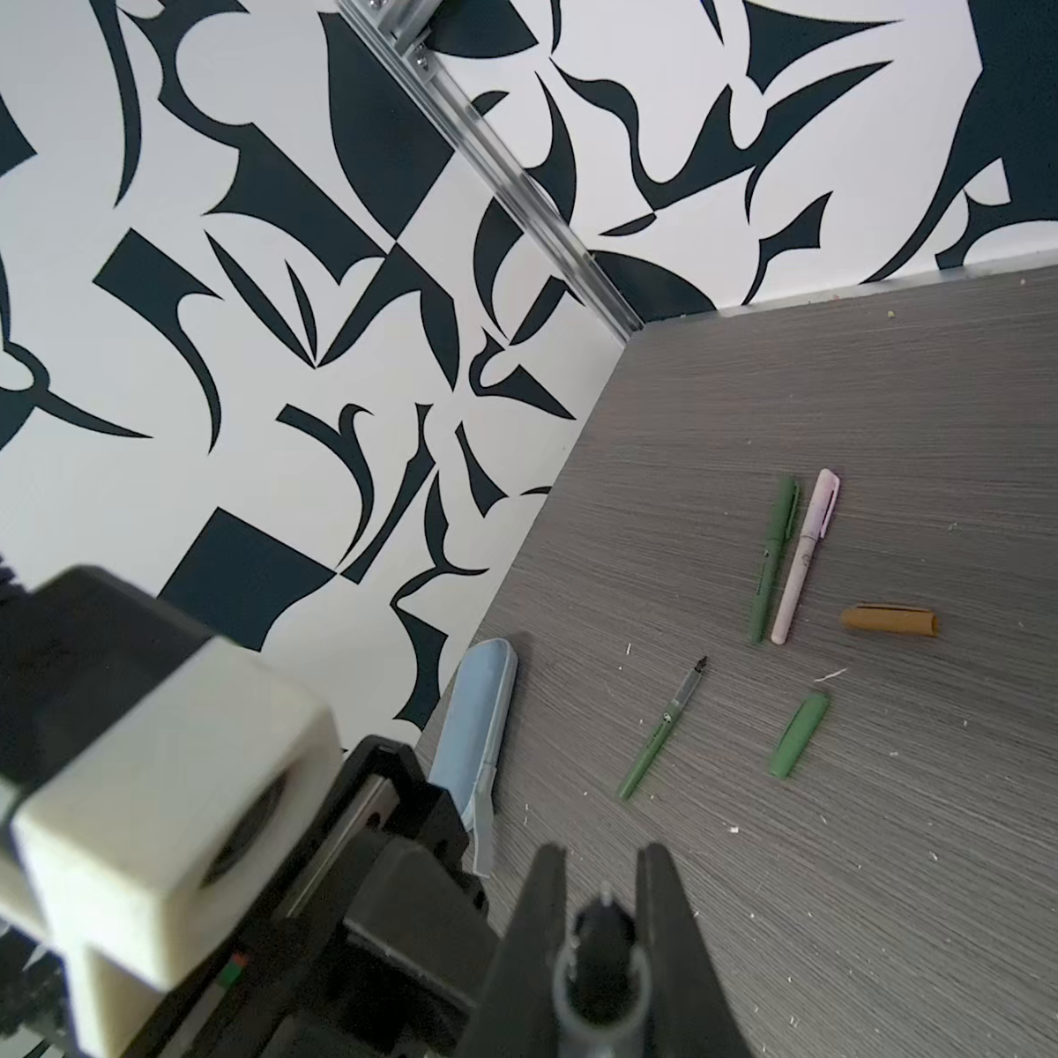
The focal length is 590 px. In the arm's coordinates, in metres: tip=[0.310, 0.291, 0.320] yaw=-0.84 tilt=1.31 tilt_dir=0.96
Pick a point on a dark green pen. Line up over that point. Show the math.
Dark green pen: at (782, 519)
Going straight down, the gripper lands at: (1032, 1037)
Gap right in the picture ≈ -0.036 m
Gap up in the picture ≈ 0.310 m
Picture right, in the arm's axes = (cos(yaw), sin(yaw)) = (cos(-0.84), sin(-0.84)) = (0.667, -0.745)
Picture up, in the arm's axes = (-sin(yaw), cos(yaw)) = (0.745, 0.667)
Move = gap right * picture right + gap up * picture up = -0.036 * (0.667, -0.745) + 0.310 * (0.745, 0.667) = (0.207, 0.234) m
Target = tip + move = (0.310, 0.291) + (0.207, 0.234) = (0.517, 0.525) m
Distance to move = sqrt(0.207^2 + 0.234^2) = 0.312 m
Lined up before the move (within 0.02 m)? 0.312 >= 0.02, so no
